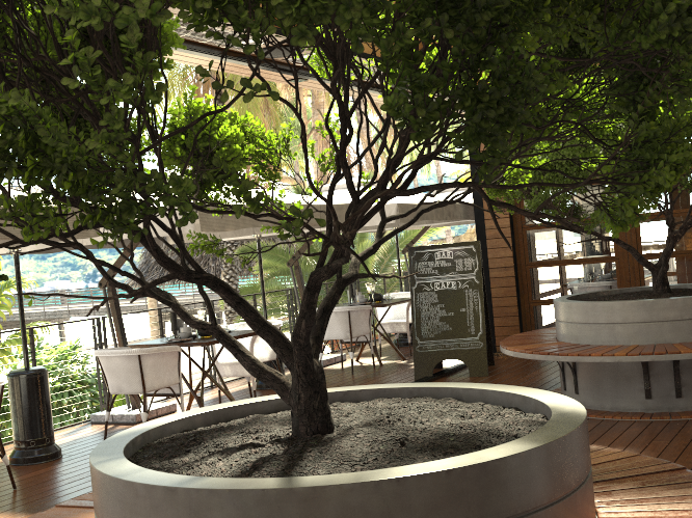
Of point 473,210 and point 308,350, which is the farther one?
point 473,210

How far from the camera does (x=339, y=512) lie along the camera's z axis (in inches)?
89.6

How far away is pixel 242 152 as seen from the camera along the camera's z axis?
13.1ft

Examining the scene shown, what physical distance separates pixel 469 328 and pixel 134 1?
8221 millimetres

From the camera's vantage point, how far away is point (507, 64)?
1.80 metres

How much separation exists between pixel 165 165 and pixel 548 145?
163 cm

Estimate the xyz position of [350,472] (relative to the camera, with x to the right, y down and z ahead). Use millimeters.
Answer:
(12, 553, 2380)

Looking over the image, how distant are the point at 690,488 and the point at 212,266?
23.9 m

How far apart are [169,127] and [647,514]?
251 cm

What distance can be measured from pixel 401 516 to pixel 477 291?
7.50 m

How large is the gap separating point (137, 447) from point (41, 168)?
155 cm

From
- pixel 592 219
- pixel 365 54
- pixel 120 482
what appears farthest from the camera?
pixel 365 54

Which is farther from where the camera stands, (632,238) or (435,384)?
(632,238)

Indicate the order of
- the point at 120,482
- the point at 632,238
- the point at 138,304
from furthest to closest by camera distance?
the point at 138,304, the point at 632,238, the point at 120,482

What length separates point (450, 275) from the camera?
9.80 metres

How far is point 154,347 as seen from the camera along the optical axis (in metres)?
7.53

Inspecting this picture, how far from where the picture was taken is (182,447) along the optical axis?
121 inches

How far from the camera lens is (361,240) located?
17.8m

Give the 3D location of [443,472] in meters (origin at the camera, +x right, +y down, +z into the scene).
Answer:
(0.24, 0.54, 2.32)

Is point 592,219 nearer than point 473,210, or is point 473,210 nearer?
point 592,219

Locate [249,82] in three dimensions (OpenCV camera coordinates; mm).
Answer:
(-179, -328, 1709)

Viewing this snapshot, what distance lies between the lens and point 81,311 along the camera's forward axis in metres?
45.0

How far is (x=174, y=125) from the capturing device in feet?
13.4
